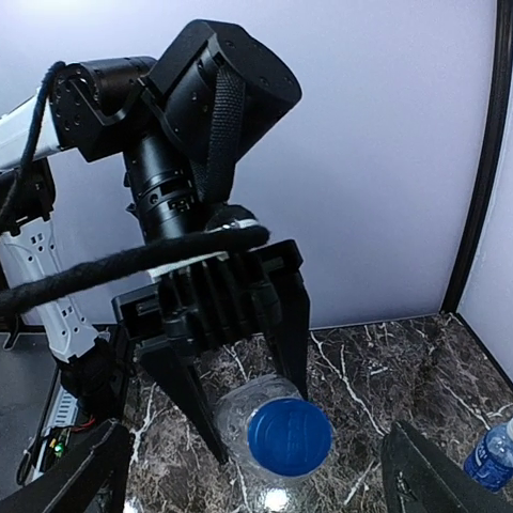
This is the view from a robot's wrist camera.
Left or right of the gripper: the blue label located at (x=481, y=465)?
right
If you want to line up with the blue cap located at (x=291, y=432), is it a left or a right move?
right
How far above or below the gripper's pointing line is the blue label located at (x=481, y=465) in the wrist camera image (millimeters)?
down by 258
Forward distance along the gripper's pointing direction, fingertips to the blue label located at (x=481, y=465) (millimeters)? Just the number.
121
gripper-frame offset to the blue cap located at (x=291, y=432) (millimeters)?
right by 13, down by 26, forward by 23
